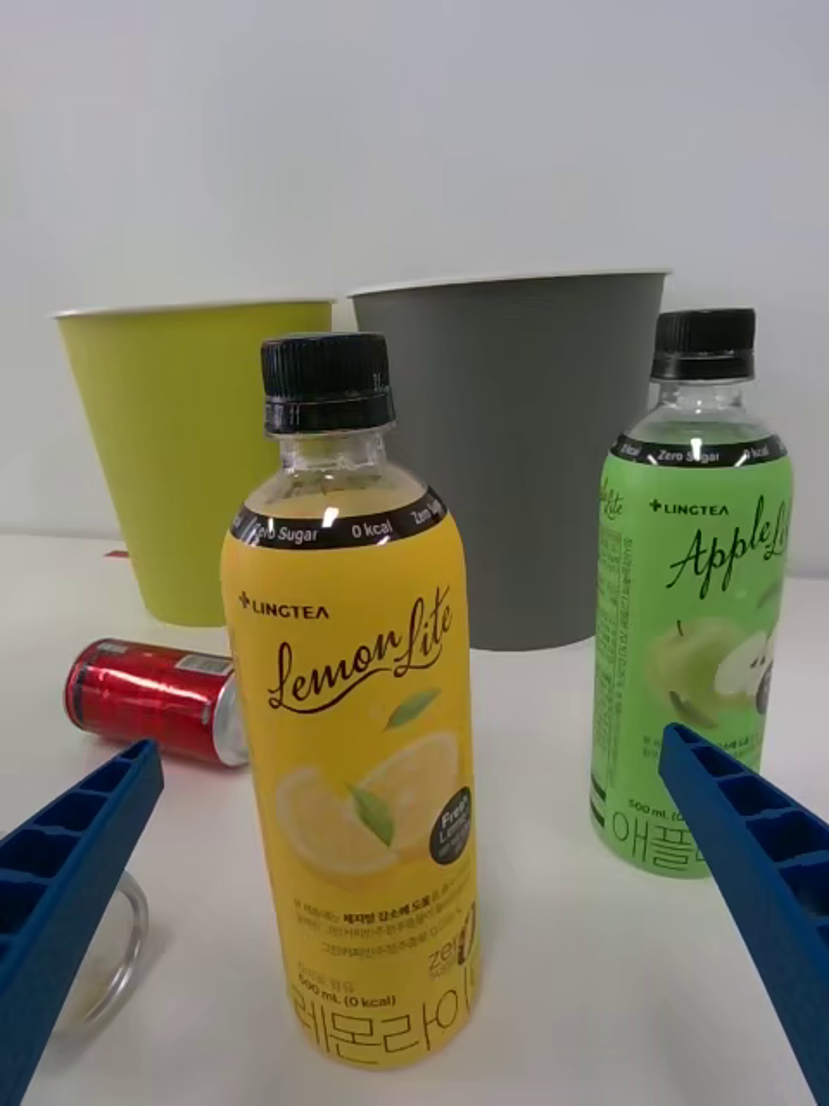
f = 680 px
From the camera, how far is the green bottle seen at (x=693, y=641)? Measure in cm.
approx. 22.4 cm
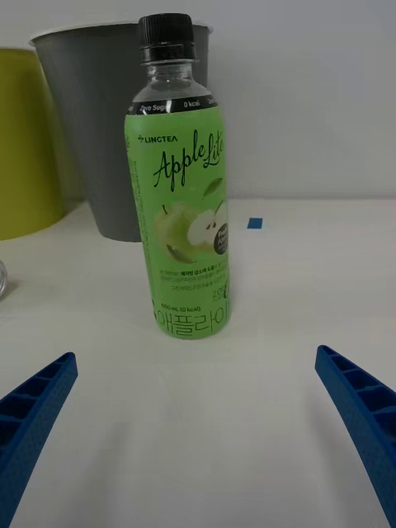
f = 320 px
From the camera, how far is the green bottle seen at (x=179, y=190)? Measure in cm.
approx. 19.1 cm
